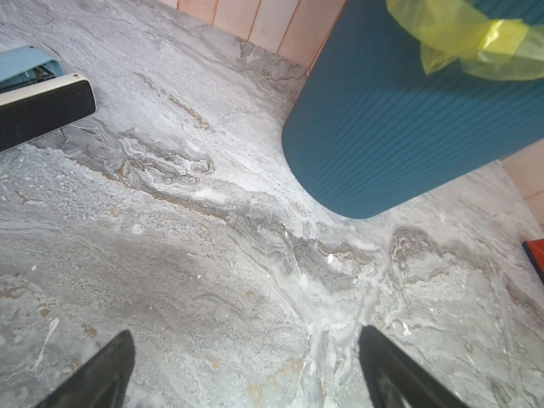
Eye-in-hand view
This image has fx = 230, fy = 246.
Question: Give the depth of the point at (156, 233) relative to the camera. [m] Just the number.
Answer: 0.206

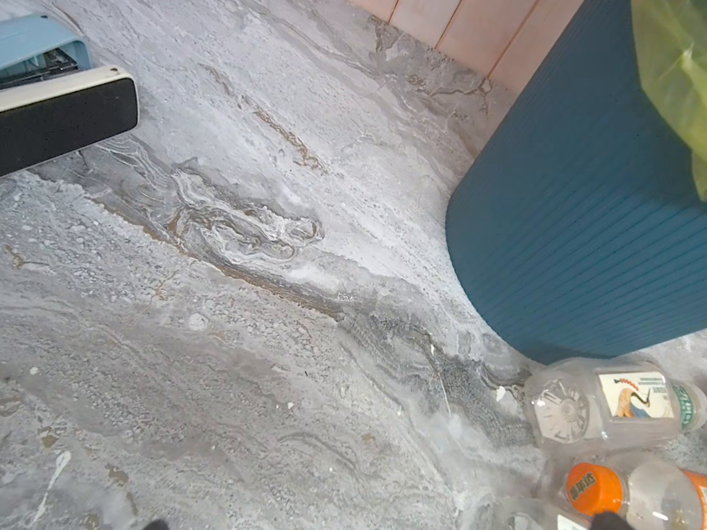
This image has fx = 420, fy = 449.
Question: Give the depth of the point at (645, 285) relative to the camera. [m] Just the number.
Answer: 0.233

